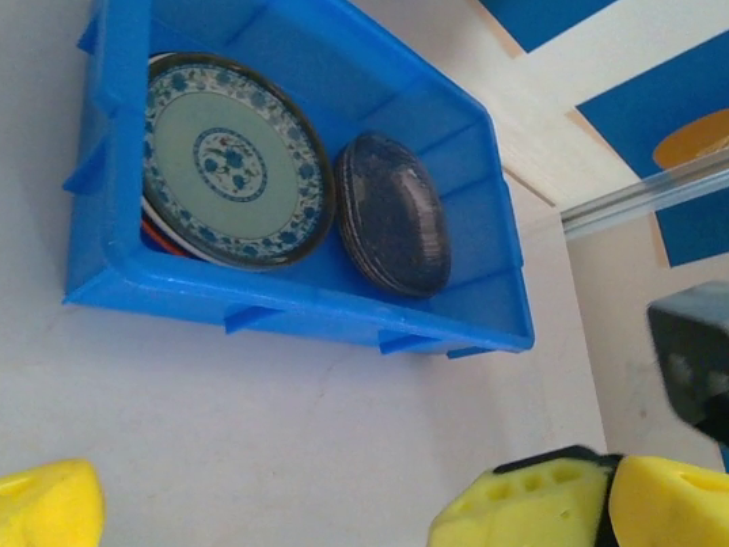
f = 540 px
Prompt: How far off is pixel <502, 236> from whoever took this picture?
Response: 489 mm

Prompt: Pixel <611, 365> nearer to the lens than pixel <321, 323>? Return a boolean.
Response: false

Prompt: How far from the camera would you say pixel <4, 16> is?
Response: 297 mm

